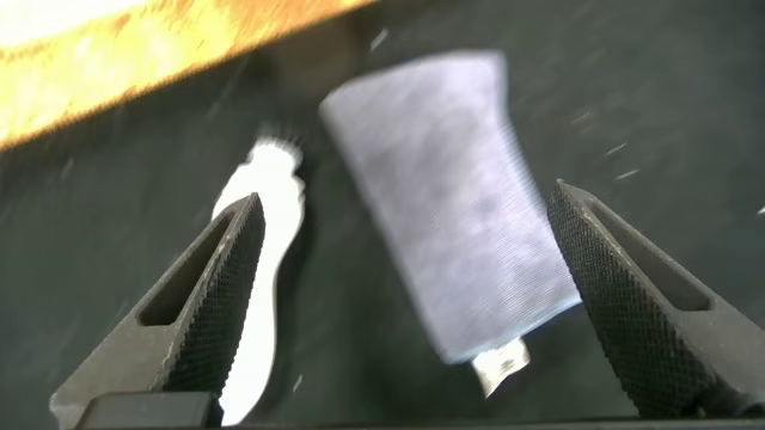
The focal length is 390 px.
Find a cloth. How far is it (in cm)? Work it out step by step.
Location: (415, 118)
Edges: (402, 66), (530, 330)
Apparent size = √((530 − 402)² + (330 − 66)²) = 293 px
Physical size ≈ 16.7 cm
Distance = focal length × physical size / apparent size = 390 × 16.7 / 293 = 22.2 cm
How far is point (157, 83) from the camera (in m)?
0.229
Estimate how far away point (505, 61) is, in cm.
27.0
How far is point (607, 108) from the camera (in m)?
0.277
